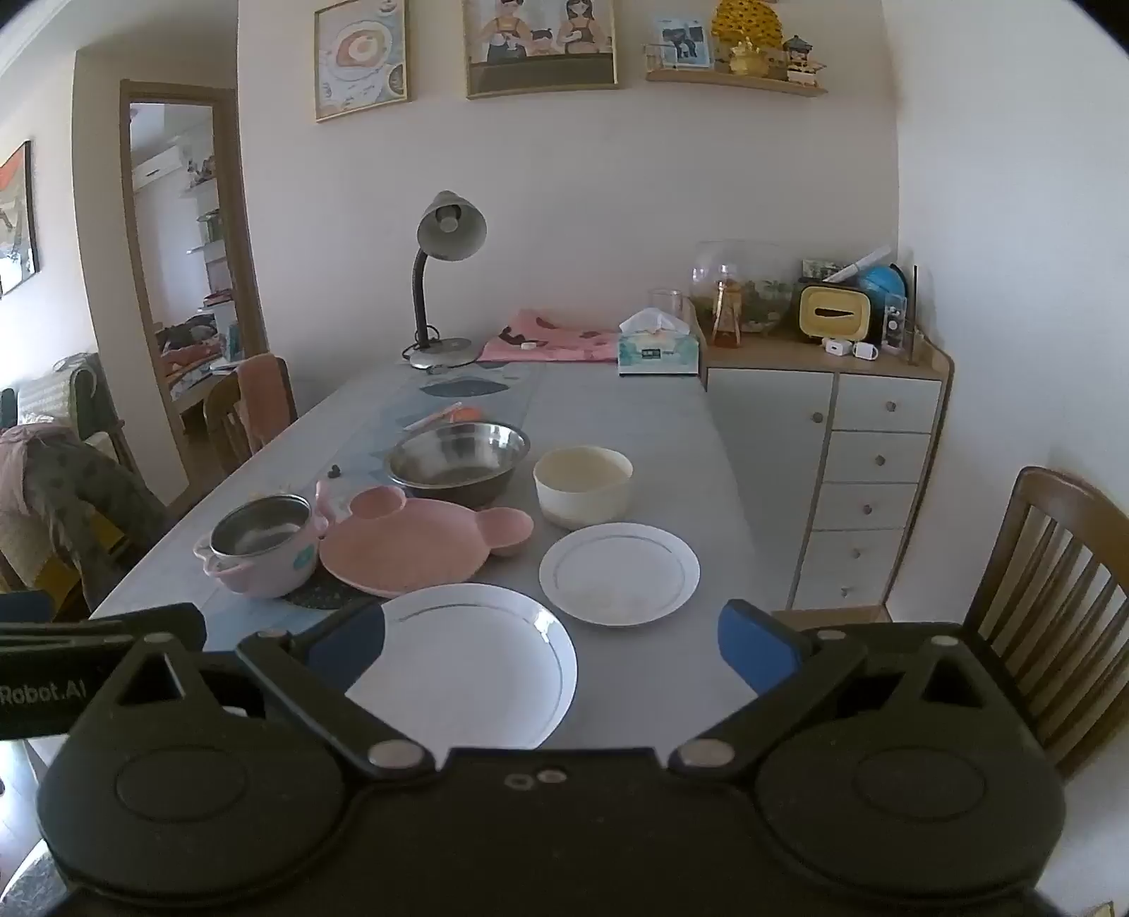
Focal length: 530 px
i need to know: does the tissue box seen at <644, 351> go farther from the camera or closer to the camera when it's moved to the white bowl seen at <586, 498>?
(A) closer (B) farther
(A) closer
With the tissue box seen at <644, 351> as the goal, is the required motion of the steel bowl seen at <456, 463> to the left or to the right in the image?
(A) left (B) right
(B) right
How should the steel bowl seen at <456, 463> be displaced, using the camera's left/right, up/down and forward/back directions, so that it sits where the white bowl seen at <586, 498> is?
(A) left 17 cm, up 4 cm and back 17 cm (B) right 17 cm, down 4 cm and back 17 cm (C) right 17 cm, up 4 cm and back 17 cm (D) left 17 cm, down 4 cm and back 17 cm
(B) right 17 cm, down 4 cm and back 17 cm
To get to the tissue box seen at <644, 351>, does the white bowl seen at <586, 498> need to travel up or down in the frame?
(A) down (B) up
(B) up
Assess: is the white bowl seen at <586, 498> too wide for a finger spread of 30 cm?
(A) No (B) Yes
(A) No
